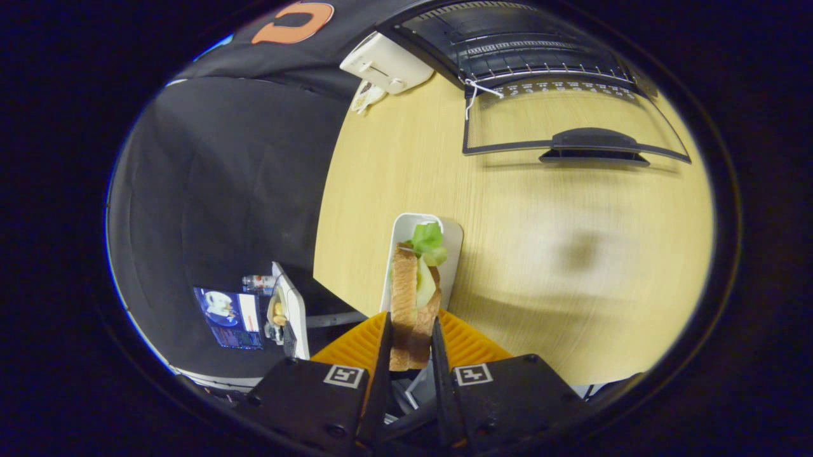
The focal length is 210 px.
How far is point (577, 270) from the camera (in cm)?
14.1
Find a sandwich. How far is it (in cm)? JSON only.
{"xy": [410, 308], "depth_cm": 12.4}
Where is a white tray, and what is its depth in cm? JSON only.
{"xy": [410, 219], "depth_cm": 23.8}
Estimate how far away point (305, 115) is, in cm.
68.7
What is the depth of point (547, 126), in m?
0.161
